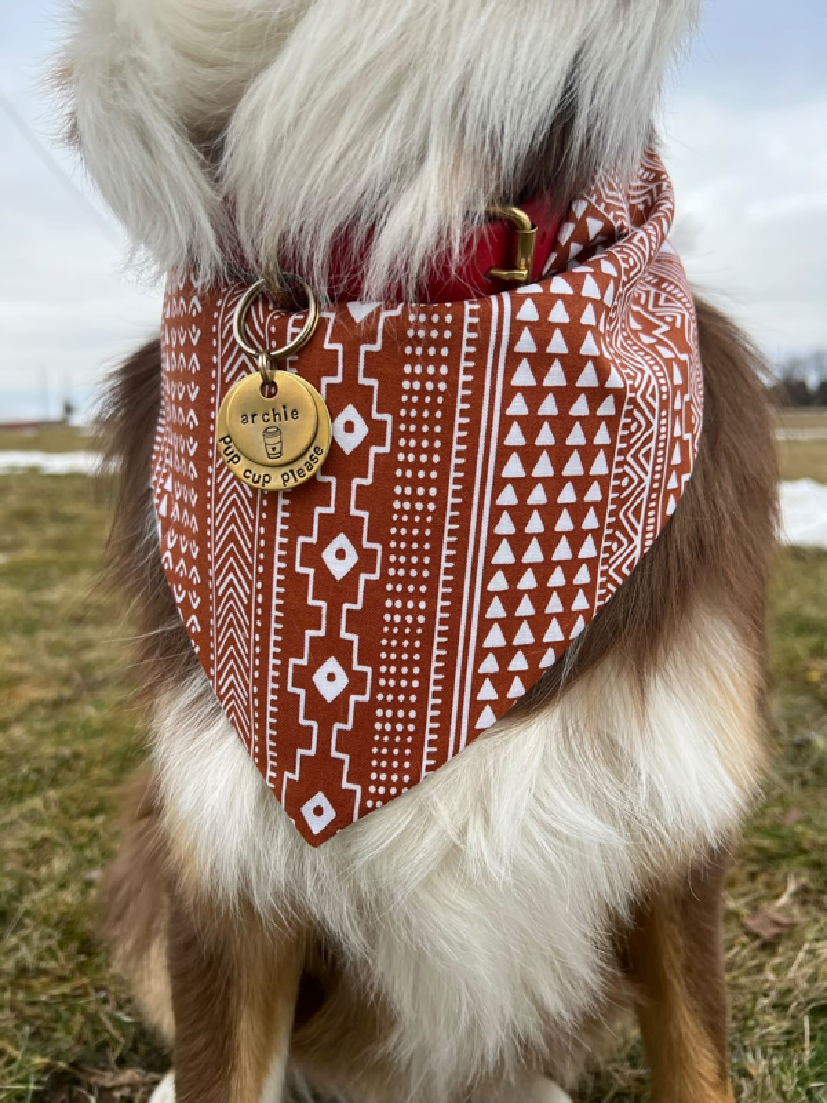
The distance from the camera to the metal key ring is 423mm.
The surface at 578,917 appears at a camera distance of 461mm.
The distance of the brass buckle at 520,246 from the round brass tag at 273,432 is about 92mm.
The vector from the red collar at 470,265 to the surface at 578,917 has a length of 209mm.
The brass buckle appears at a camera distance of 425mm.
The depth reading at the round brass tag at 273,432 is 423mm.
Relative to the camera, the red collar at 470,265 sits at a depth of 427mm.
